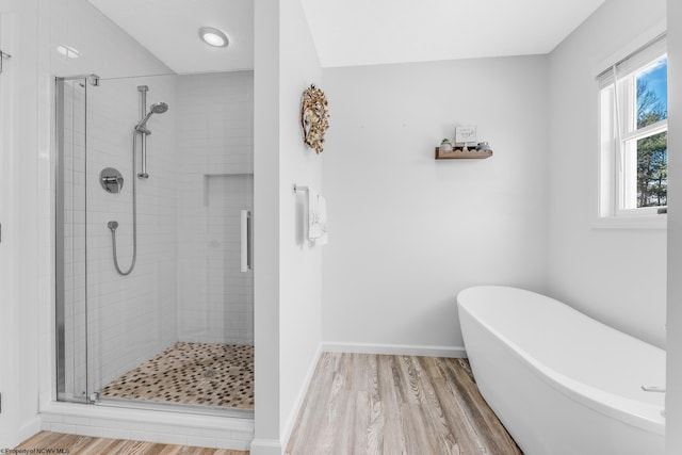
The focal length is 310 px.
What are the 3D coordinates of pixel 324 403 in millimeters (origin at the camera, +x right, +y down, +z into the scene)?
(-105, 1118, 1986)

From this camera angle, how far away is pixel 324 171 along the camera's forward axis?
9.43 ft

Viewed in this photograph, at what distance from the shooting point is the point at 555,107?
2.57 meters

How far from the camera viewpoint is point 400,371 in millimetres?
2453

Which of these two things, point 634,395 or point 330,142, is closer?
point 634,395

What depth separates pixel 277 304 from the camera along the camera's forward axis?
152 centimetres

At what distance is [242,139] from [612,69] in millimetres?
2372

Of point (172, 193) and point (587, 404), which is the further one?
point (172, 193)

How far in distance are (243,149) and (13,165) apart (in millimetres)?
1140

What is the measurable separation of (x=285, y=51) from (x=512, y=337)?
2375mm

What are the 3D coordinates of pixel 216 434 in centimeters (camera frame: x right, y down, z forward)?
(-62, 103, 156)

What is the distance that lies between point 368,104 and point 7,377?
9.67 ft

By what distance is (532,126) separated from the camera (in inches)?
106

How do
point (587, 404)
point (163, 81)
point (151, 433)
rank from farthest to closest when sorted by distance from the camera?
point (163, 81), point (151, 433), point (587, 404)

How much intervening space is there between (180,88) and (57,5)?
2.49 ft

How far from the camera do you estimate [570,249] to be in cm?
241

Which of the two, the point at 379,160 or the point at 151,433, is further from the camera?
the point at 379,160

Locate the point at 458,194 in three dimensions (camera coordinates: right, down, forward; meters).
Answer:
(1.03, -0.29, 2.74)

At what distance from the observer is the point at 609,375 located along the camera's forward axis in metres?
1.77

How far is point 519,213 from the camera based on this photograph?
2.71 meters

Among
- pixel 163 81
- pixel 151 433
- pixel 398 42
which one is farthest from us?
pixel 398 42

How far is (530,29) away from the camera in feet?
7.70

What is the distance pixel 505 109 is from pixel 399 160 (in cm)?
100
